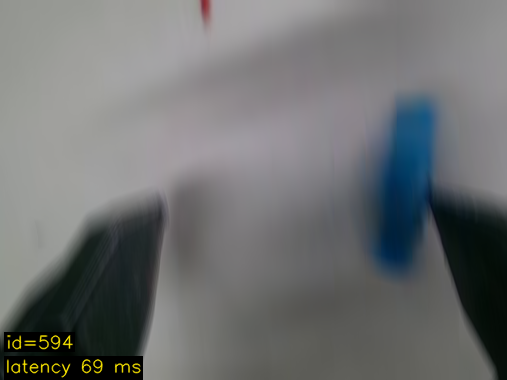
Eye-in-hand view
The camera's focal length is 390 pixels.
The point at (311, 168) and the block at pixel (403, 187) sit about 2.6 centimeters from each other.
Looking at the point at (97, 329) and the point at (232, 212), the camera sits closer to the point at (97, 329).
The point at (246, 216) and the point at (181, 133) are 3.3 centimeters apart.
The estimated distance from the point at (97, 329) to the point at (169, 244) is 5.0 centimeters.
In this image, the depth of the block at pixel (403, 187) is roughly 10.4 centimeters.
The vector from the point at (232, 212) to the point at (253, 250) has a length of 1.2 centimeters.
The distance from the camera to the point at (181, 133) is 12.0 centimeters.
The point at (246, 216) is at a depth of 11.3 centimeters.
